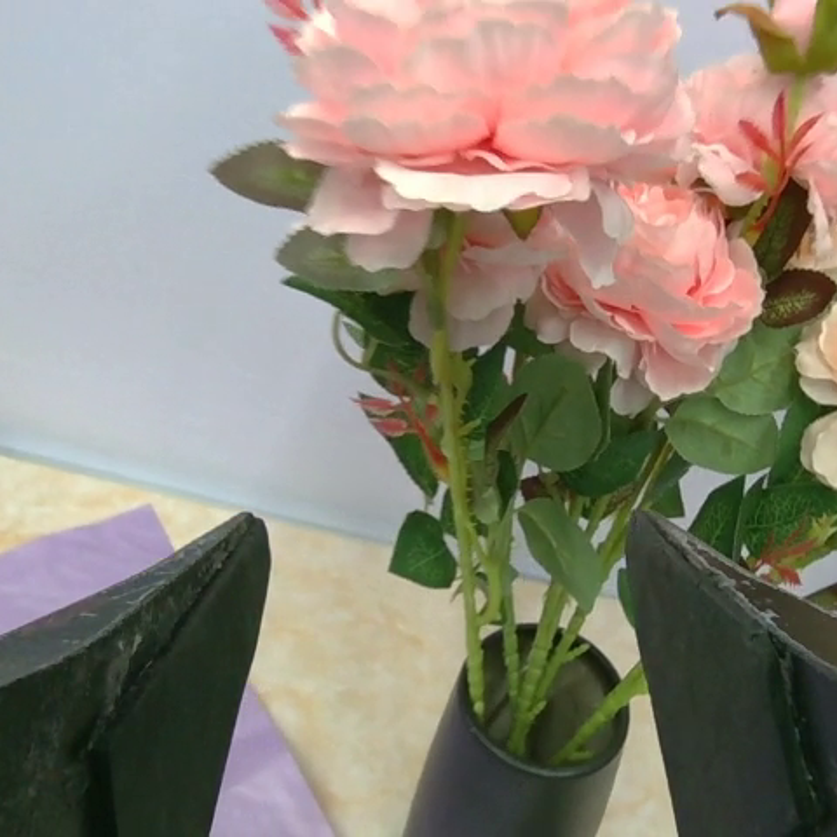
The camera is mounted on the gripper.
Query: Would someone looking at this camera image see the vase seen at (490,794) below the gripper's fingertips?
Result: Yes.
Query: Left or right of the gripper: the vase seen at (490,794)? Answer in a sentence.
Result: With respect to the fingers, the vase seen at (490,794) is located on the right.
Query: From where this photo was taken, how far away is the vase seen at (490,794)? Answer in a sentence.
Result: The range from the camera to the vase seen at (490,794) is 29.7 cm.
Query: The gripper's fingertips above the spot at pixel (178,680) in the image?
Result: Yes.
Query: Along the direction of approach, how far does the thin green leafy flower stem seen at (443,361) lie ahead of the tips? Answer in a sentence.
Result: Projected onto the approach axis, the distance from the fingertips to the thin green leafy flower stem seen at (443,361) comes to 6.1 cm.
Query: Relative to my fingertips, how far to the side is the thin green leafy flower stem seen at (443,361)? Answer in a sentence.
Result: Measured left/right from the fingertips, the thin green leafy flower stem seen at (443,361) sits 0.2 cm to the left.
